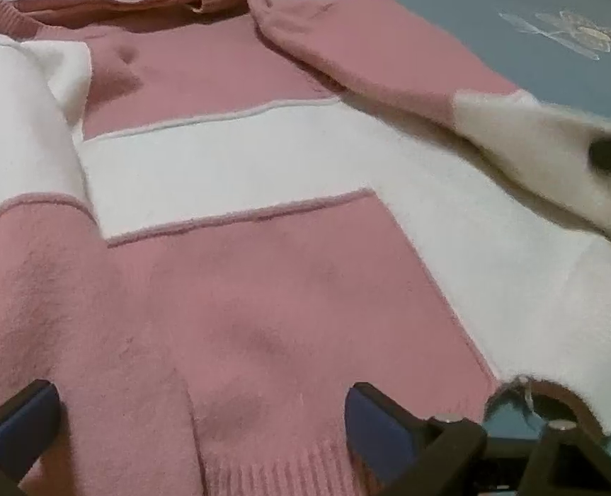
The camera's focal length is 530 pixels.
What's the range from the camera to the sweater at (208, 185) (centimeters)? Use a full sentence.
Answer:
The sweater at (208, 185) sits 26.5 cm from the camera.
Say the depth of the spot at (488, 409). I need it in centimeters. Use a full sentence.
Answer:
Along the camera's viewing axis, the spot at (488, 409) is 19.0 cm out.
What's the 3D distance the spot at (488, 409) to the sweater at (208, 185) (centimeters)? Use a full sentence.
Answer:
The vector from the spot at (488, 409) to the sweater at (208, 185) has a length of 17.1 cm.
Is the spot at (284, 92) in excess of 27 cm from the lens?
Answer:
Yes
